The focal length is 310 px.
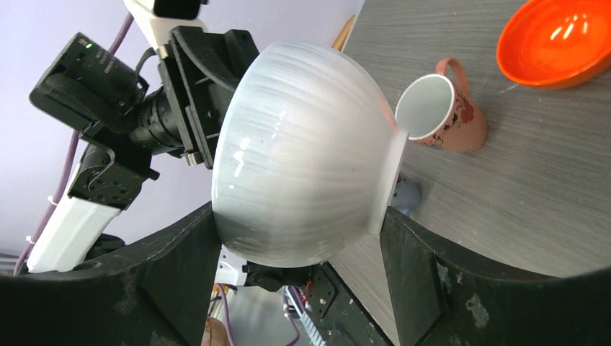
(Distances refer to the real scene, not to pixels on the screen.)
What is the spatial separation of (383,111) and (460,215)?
0.326 metres

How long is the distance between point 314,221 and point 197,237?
4.4cm

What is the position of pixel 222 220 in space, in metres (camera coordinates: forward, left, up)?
(0.126, 0.035, -0.019)

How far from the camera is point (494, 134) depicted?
39.0 cm

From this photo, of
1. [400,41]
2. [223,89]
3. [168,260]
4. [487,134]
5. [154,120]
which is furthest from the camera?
[400,41]

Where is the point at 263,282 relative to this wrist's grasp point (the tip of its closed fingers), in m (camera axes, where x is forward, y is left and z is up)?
(0.389, 0.073, -0.171)

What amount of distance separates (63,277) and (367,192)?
0.336ft

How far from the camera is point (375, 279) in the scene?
19.37 inches

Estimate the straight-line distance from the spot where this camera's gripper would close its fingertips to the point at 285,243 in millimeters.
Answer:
27

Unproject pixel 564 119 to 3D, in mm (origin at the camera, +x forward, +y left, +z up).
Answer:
(330, -276, 59)

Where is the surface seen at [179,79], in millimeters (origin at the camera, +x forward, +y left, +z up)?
(230, 95, 70)

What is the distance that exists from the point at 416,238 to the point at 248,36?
222mm

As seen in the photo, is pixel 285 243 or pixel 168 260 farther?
pixel 285 243

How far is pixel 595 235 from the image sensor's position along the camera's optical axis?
0.945ft

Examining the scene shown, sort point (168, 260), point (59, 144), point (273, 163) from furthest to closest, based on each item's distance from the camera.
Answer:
point (59, 144) > point (273, 163) > point (168, 260)

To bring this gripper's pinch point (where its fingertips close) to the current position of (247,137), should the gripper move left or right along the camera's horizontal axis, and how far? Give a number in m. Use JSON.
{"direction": "left", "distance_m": 0.019}

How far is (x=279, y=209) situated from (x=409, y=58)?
1.704 feet

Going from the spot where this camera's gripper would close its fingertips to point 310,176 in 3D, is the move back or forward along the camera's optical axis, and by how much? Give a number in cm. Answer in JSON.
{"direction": "back", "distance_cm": 3.3}

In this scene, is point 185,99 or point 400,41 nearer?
point 185,99

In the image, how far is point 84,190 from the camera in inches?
12.24

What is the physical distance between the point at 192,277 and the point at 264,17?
727 millimetres

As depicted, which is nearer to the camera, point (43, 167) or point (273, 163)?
point (273, 163)

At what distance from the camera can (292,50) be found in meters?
0.126

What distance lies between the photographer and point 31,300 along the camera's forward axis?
0.155 feet

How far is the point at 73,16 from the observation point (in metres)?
0.572

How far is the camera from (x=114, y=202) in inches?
12.96

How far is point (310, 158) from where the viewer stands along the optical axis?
0.115 metres
